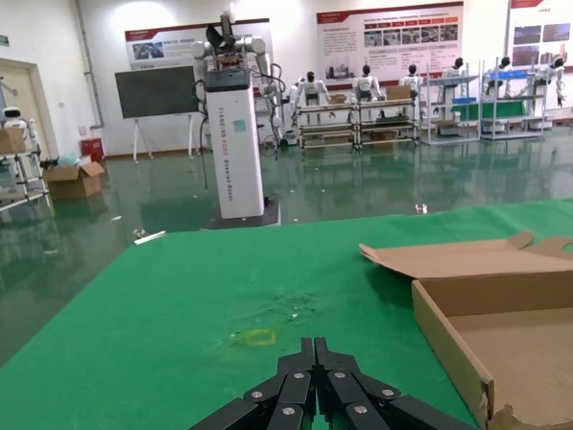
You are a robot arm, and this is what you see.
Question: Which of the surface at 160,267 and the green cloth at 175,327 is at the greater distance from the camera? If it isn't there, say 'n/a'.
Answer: The surface at 160,267.

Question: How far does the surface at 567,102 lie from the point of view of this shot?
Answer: About 617 centimetres.

